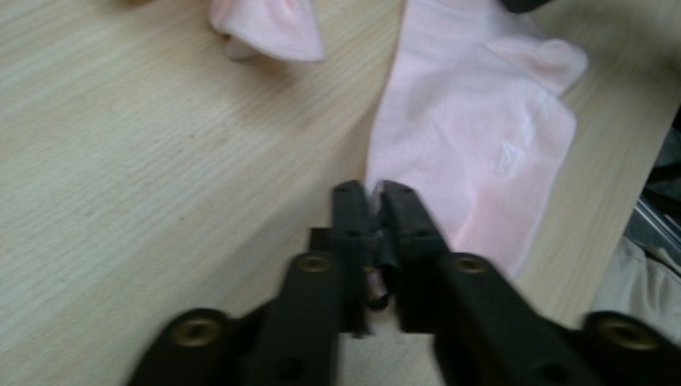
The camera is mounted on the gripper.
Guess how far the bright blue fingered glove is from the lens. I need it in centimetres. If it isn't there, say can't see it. can't see it
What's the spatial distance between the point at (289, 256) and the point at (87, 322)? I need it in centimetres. About 5.7 centimetres
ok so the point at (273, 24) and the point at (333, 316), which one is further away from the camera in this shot The point at (273, 24)
